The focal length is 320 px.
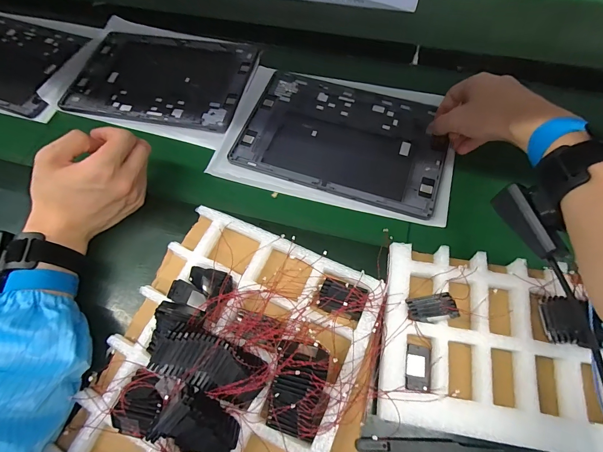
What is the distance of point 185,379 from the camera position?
25.0 centimetres

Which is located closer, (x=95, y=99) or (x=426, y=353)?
(x=426, y=353)

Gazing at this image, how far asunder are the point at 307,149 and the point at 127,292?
263 mm

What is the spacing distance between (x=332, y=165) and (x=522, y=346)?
265mm

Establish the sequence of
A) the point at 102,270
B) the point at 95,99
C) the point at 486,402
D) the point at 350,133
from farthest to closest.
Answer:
the point at 95,99 > the point at 350,133 > the point at 102,270 > the point at 486,402

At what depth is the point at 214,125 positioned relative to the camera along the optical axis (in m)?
0.434

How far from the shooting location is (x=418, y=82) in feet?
1.490

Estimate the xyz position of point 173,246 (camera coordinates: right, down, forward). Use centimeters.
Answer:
(-13.0, 2.1, 32.7)

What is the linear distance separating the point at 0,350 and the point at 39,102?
0.363m

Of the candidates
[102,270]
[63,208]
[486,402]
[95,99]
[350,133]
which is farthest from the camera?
[95,99]

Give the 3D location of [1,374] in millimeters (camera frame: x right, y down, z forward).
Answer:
(-227, 112, 244)

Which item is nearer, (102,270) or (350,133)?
(102,270)

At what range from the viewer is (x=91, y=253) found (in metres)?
0.353

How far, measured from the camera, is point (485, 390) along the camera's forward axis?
26.5 centimetres

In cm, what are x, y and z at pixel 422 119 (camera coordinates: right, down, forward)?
(15.8, -14.0, 42.3)

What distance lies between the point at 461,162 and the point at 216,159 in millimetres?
301

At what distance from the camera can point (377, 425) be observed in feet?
0.923

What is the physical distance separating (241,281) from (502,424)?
0.798 feet

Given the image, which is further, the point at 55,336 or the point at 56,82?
the point at 56,82

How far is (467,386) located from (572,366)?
0.276 feet

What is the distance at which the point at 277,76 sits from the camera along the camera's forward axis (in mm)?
466

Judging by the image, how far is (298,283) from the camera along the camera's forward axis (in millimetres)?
298

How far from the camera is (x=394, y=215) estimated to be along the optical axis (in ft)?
1.201
